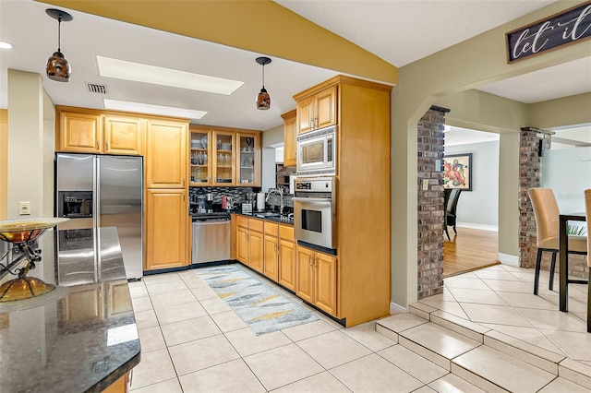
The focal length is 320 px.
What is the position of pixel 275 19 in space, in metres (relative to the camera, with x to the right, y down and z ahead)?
(-0.15, -1.36, 2.43)

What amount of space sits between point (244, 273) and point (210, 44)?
11.0 ft

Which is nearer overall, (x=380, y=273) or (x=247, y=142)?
(x=380, y=273)

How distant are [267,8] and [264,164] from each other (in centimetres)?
352

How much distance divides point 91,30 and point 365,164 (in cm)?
239

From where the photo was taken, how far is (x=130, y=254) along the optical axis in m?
4.31

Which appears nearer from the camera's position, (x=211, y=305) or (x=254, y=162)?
(x=211, y=305)

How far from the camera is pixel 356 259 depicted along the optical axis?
303 centimetres

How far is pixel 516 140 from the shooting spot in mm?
4582

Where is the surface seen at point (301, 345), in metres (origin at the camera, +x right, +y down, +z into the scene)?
(0.05, 1.24, 2.63)

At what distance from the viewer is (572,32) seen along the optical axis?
193 cm

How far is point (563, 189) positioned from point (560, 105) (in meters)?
1.26

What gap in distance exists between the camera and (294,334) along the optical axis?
282cm

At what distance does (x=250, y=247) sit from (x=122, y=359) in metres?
4.00

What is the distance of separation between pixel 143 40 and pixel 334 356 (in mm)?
2736

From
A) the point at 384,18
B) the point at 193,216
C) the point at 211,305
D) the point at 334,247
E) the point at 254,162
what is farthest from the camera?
the point at 254,162

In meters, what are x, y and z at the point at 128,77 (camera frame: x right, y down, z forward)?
(-1.70, -1.22, 3.21)

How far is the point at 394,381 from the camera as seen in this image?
215cm

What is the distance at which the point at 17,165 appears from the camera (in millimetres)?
2729

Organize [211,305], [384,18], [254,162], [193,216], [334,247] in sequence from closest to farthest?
[384,18]
[334,247]
[211,305]
[193,216]
[254,162]

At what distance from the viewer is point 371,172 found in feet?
10.2

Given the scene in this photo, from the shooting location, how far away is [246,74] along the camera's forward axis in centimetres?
287

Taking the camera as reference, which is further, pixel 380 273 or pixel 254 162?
pixel 254 162
